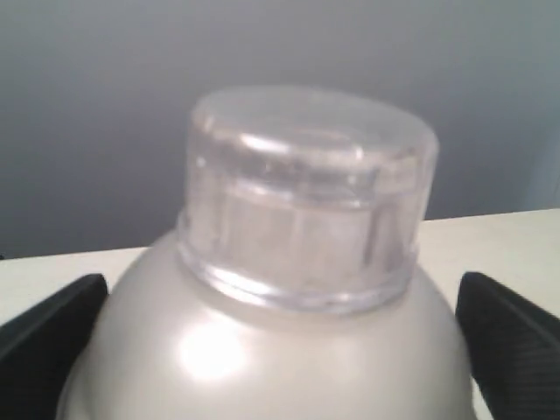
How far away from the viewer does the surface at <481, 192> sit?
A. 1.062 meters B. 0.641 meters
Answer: A.
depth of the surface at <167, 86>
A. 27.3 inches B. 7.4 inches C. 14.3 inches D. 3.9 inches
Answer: A.
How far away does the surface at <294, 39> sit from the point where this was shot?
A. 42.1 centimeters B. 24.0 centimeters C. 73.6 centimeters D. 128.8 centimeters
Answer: C.
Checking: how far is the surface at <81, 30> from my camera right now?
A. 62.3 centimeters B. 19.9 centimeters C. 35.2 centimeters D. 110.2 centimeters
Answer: A.
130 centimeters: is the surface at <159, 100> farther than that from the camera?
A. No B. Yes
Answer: A.
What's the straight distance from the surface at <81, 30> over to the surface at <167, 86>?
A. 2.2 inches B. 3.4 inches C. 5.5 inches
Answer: C.
